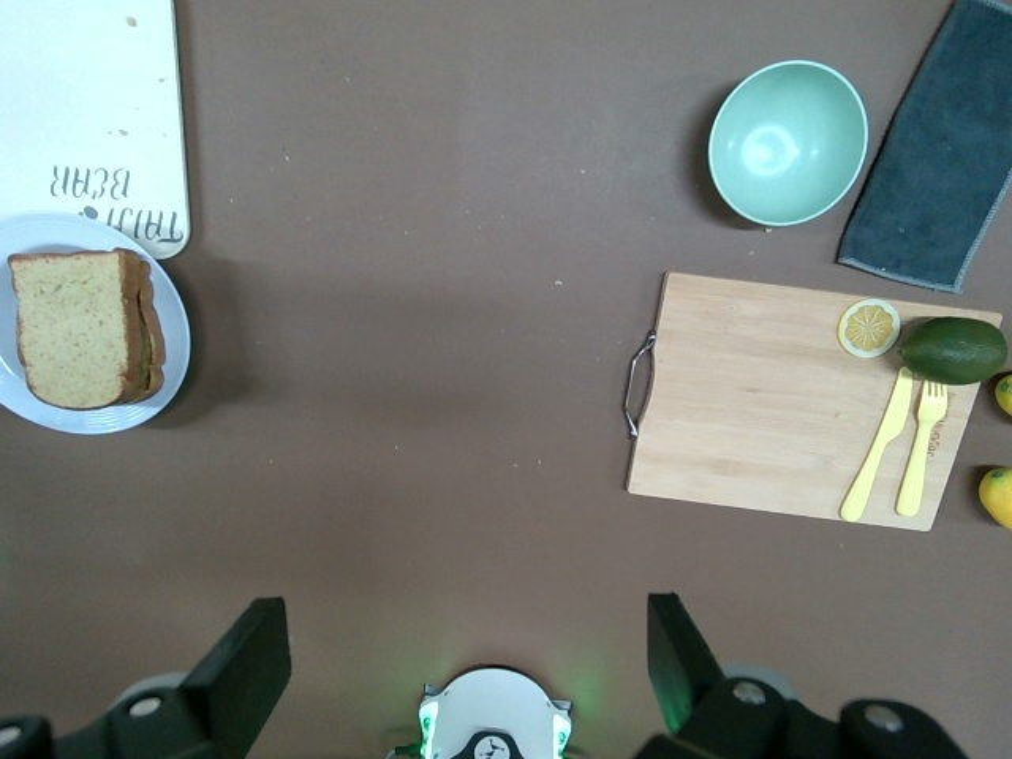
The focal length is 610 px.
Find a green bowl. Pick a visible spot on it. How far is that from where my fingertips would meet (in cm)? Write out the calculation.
Where the fingertips would meet: at (469, 604), depth ≈ 16.4 cm
Green bowl: at (788, 135), depth ≈ 55.8 cm
Forward = object depth − fingertip depth = 55.8 − 16.4 = 39.4 cm
Right of the fingertips ≈ 26.7 cm
Down from the fingertips ≈ -28.6 cm
Distance = √(forward² + right² + down²) = √(39.4² + 26.7² + (-28.6)²) = 55.5 cm
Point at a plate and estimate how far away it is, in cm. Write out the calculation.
Location: (33, 233)
Opposite edges: (95, 222), (95, 434)
Size in pixels = 434 − 222 = 212 px
Actual size ≈ 22.4 cm
Distance from the camera = focal length × actual size ÷ size in pixels = 610 × 22.4 ÷ 212 = 64.5 cm
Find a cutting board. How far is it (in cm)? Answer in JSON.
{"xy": [761, 418], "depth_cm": 63.0}
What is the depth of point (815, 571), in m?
0.684
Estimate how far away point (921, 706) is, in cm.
72.3
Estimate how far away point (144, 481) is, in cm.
70.3
